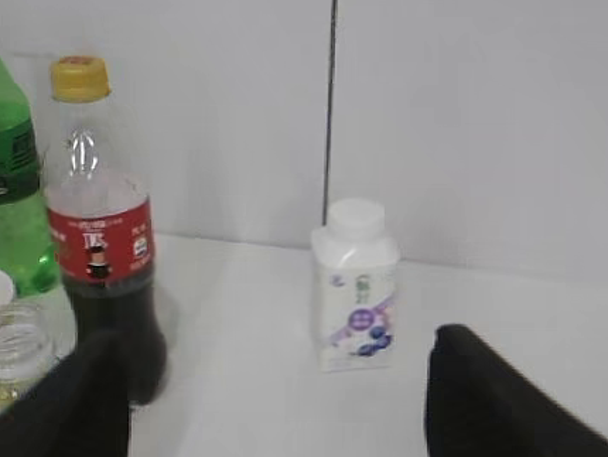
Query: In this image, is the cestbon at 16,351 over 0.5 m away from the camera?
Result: No
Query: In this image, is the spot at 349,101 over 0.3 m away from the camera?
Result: Yes
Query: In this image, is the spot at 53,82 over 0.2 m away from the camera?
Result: Yes
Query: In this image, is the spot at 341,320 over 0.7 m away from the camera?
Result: No
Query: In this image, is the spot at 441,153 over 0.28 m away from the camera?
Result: Yes
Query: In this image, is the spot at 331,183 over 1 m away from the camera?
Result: No
